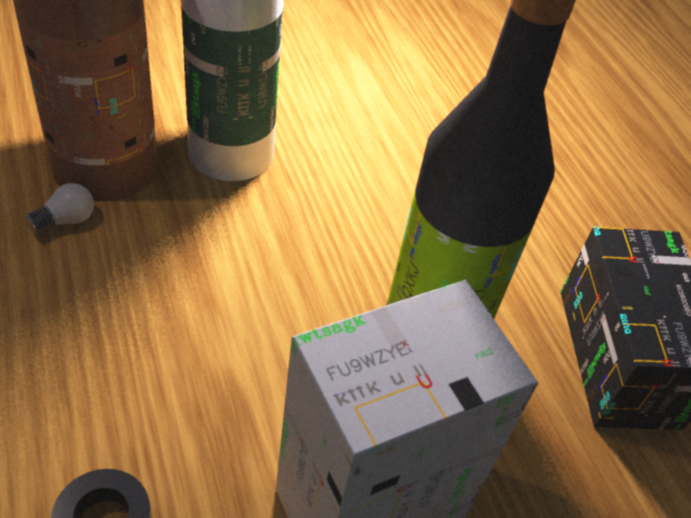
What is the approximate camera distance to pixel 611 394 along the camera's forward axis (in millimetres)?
544

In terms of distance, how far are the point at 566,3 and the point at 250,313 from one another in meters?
0.329

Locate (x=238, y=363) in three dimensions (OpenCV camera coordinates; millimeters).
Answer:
(-76, 75, 573)

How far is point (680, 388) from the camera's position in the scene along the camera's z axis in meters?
0.532

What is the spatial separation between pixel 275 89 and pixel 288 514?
0.335 metres

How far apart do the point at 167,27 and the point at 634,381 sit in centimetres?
57.6

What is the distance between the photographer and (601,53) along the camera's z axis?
2.905ft

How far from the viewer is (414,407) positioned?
1.203 ft

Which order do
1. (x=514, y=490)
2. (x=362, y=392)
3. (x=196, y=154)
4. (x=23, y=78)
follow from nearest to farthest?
(x=362, y=392)
(x=514, y=490)
(x=196, y=154)
(x=23, y=78)

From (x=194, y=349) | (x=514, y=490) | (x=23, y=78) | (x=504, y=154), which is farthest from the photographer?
(x=23, y=78)

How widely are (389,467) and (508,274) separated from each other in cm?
17.4

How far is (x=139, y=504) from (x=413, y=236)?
9.11 inches

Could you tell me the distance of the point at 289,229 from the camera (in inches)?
26.10

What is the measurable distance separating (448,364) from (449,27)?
59.1 centimetres

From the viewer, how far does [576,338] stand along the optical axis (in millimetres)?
610

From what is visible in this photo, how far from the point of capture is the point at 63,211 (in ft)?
2.026

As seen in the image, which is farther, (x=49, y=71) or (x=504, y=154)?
(x=49, y=71)

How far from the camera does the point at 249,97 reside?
62.8 centimetres

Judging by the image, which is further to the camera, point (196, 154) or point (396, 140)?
point (396, 140)

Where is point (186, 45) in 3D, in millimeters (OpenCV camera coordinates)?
(-121, -163, 610)

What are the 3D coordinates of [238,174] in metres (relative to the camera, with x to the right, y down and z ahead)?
(-0.091, -0.072, 0.687)

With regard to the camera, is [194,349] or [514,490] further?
[194,349]

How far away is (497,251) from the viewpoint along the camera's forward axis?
1.550 ft
